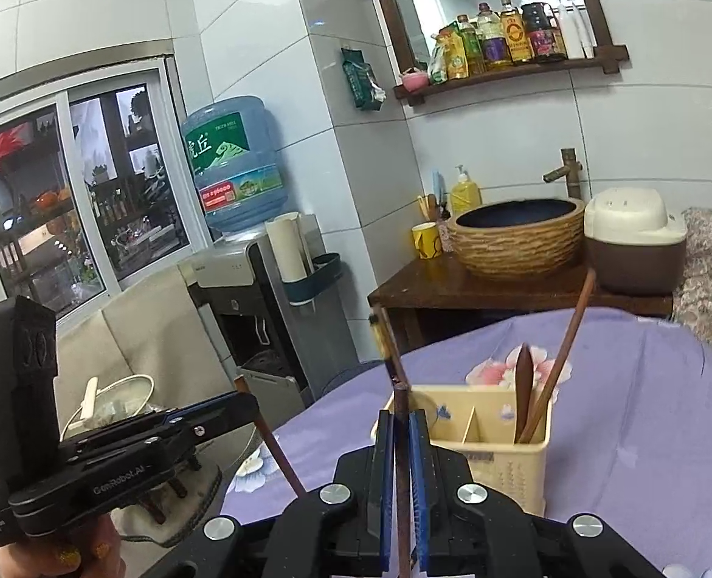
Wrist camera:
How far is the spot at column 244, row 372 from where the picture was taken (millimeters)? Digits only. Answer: 1232
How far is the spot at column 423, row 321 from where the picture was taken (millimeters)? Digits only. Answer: 1046
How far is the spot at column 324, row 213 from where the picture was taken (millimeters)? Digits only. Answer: 1116
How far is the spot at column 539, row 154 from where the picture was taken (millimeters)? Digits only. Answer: 1032
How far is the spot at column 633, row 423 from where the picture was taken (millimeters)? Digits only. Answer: 345
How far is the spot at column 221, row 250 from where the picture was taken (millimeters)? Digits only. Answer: 1045
